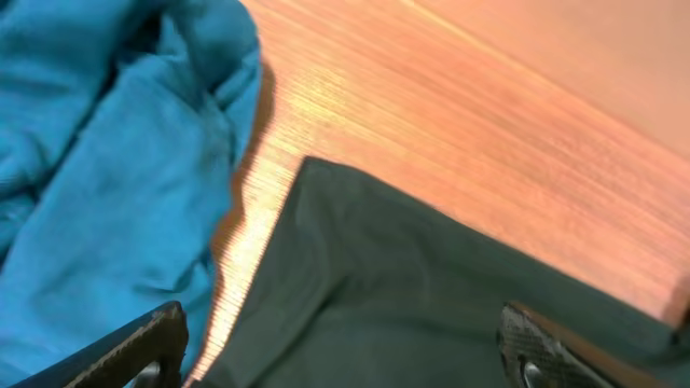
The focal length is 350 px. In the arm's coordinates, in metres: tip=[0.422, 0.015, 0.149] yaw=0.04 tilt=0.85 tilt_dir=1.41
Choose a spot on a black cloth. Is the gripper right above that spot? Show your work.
Black cloth: pixel (384, 286)
Spot straight below the gripper: (292, 325)
Error right in the picture: about 0.066 m
Error up in the picture: about 0.029 m
Picture right, in the arm's axes = (cos(yaw), sin(yaw)) = (cos(0.04), sin(0.04)) = (0.999, 0.040)
Picture up, in the arm's axes = (-sin(yaw), cos(yaw)) = (-0.040, 0.999)
Move = error right * picture right + error up * picture up = 0.066 * (0.999, 0.040) + 0.029 * (-0.040, 0.999) = (0.065, 0.032) m
New position = tip + move = (0.422, 0.015) + (0.065, 0.032) = (0.487, 0.047) m
Distance to move = sqrt(0.065^2 + 0.032^2) = 0.072 m
Lined up (within 0.02 m)? 0.072 >= 0.02, so no
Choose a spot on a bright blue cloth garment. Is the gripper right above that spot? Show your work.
Bright blue cloth garment: pixel (130, 73)
Spot straight below the gripper: (292, 325)
Error right in the picture: about -0.110 m
Error up in the picture: about 0.135 m
Picture right, in the arm's axes = (cos(yaw), sin(yaw)) = (cos(0.04), sin(0.04)) = (0.999, 0.040)
Picture up, in the arm's axes = (-sin(yaw), cos(yaw)) = (-0.040, 0.999)
Move = error right * picture right + error up * picture up = -0.110 * (0.999, 0.040) + 0.135 * (-0.040, 0.999) = (-0.115, 0.130) m
New position = tip + move = (0.422, 0.015) + (-0.115, 0.130) = (0.307, 0.145) m
Distance to move = sqrt((-0.115)^2 + 0.130^2) = 0.174 m
Lined up (within 0.02 m)? 0.174 >= 0.02, so no
